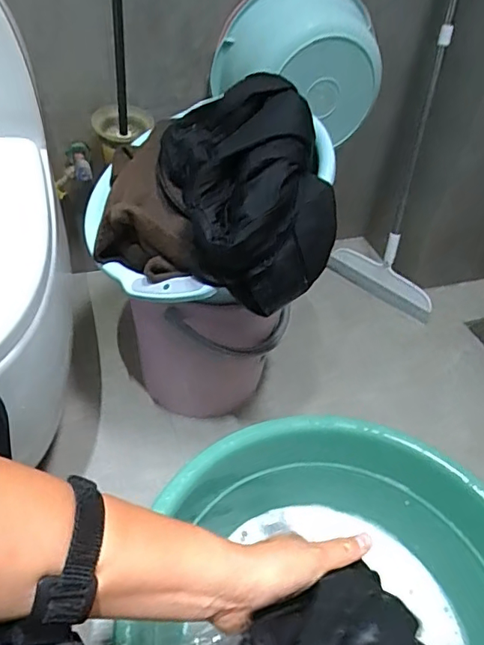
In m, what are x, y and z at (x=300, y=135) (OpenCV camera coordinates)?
(0.073, -0.236, 0.645)

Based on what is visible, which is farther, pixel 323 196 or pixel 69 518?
pixel 323 196

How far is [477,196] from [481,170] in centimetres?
8.4

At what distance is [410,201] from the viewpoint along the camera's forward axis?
121.6 cm

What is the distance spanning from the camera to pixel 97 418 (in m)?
0.978

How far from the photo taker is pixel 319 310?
1209mm

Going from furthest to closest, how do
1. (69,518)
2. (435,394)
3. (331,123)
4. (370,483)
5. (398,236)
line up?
(398,236)
(435,394)
(331,123)
(370,483)
(69,518)

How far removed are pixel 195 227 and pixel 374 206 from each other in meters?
1.057

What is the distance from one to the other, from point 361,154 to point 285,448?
95.6 cm

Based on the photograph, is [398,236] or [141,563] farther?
[398,236]

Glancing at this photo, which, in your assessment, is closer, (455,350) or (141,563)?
(141,563)

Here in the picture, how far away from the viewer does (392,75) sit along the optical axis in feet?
4.037

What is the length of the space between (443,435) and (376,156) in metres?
0.786

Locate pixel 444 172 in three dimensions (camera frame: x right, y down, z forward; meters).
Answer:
(0.457, -0.339, 1.155)

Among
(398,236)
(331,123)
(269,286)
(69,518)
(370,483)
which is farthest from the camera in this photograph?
(398,236)

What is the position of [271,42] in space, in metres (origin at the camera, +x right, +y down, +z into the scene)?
(0.056, -0.526, 0.960)

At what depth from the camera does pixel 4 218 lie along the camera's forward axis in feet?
2.717

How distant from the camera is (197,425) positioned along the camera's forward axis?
98.2cm

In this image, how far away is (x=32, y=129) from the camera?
76.2 cm

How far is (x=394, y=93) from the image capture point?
50.12 inches

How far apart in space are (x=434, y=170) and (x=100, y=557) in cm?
111.2

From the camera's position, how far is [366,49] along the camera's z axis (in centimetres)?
94.1

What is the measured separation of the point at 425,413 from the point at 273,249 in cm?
68.0
